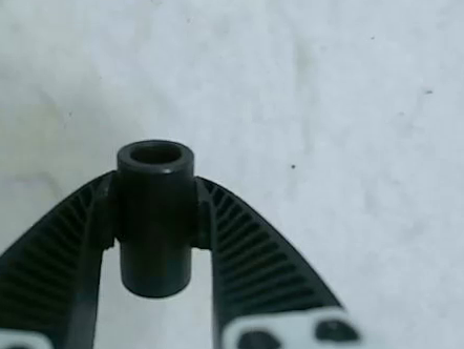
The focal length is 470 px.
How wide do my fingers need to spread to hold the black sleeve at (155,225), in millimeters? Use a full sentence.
Width-wise, the black sleeve at (155,225) comes in at 21 millimeters.
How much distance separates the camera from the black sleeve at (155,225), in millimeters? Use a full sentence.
The distance from the camera to the black sleeve at (155,225) is 116 millimeters.
